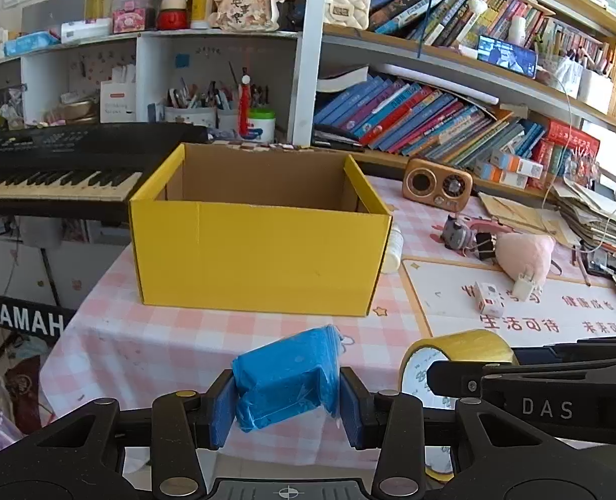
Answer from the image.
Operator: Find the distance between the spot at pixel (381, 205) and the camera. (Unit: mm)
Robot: Roughly 356 millimetres.
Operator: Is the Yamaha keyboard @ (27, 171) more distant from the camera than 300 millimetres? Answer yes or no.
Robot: yes
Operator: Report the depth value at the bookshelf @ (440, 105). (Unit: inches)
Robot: Depth: 33.2 inches.
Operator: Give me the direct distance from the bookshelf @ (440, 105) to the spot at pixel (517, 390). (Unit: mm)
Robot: It comes to 878 millimetres.
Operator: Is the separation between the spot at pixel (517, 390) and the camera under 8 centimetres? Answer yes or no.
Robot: no
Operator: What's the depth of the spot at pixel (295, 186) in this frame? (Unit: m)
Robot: About 0.526 metres.
